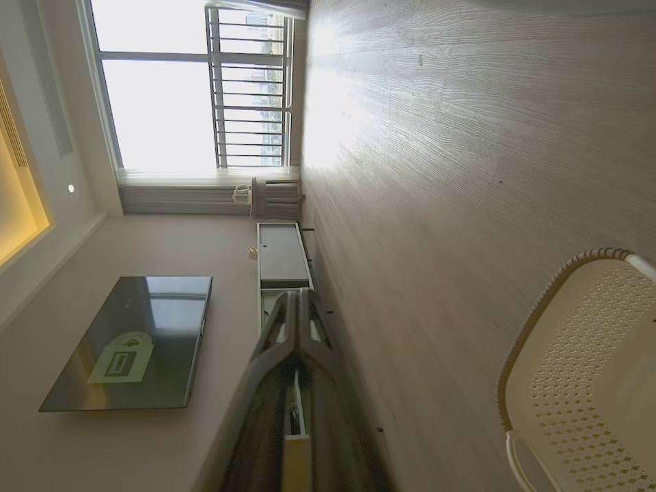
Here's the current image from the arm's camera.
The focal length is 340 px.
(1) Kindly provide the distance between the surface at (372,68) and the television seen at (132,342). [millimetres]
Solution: 1927
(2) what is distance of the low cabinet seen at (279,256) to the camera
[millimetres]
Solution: 2267
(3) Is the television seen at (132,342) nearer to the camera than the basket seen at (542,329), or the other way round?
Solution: basket
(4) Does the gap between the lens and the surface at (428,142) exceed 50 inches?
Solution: no
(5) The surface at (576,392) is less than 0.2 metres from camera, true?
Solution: no
